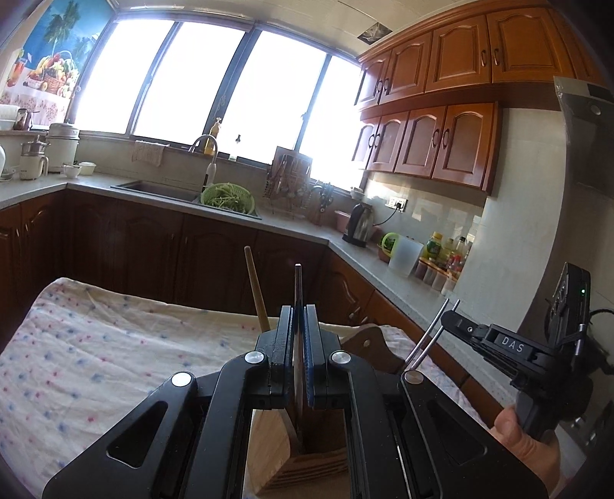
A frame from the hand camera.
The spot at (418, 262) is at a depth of 1021 millimeters.
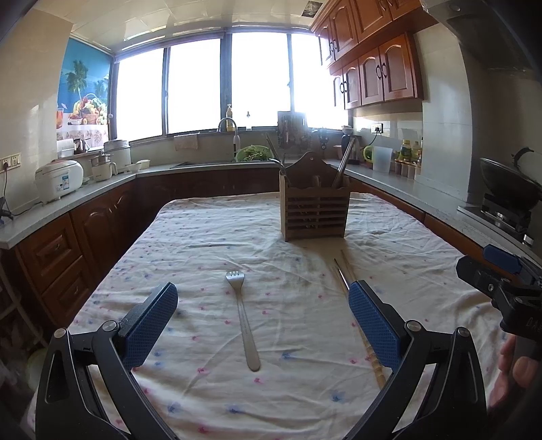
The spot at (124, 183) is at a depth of 1187 millimeters.
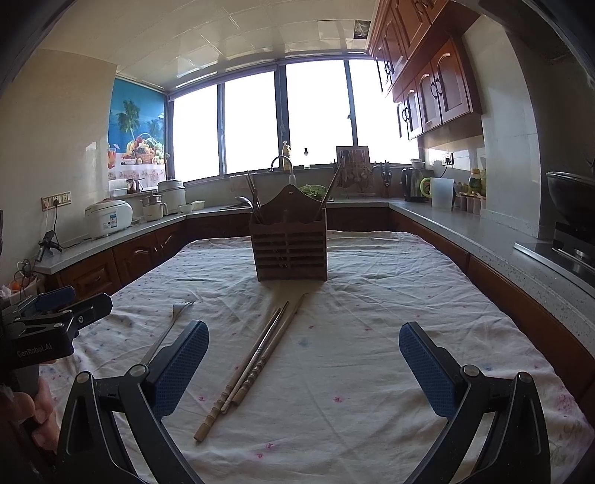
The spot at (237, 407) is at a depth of 174 millimeters.
